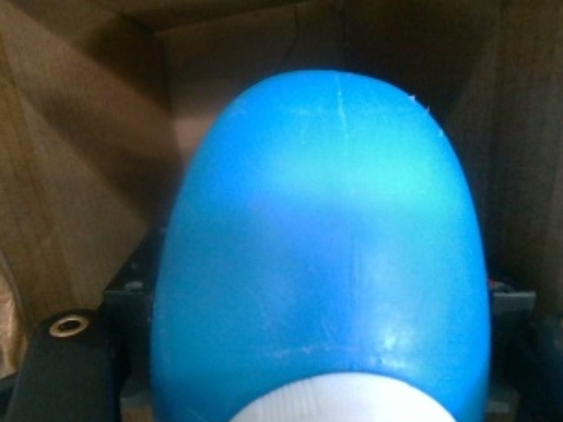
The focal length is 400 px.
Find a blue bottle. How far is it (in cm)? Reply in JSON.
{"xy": [321, 258], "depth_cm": 6.5}
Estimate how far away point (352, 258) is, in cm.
6.5
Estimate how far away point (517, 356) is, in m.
0.074
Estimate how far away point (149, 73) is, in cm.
18.8
